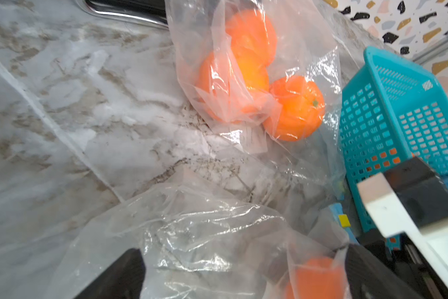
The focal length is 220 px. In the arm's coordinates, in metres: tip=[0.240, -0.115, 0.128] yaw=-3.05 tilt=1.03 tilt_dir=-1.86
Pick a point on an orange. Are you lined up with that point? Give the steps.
Orange: at (298, 94)
Where the gripper would land if lowered vertically: (170, 254)
Offset right in the picture ≈ 0.090 m
Offset up in the picture ≈ 0.136 m
Picture right, in the arm's axes = (cos(yaw), sin(yaw)) = (cos(-3.05), sin(-3.05)) = (-0.996, -0.091)
Picture up, in the arm's axes = (-sin(yaw), cos(yaw)) = (0.091, -0.996)
Move = offset right * picture right + offset up * picture up = 0.090 * (-0.996, -0.091) + 0.136 * (0.091, -0.996) = (-0.077, -0.144) m
Goal = tip + move = (0.240, -0.115) + (-0.077, -0.144) = (0.163, -0.259) m
Length of the move = sqrt((-0.077)^2 + (-0.144)^2) = 0.163 m
Lined up (within 0.02 m)? 0.163 >= 0.02, so no
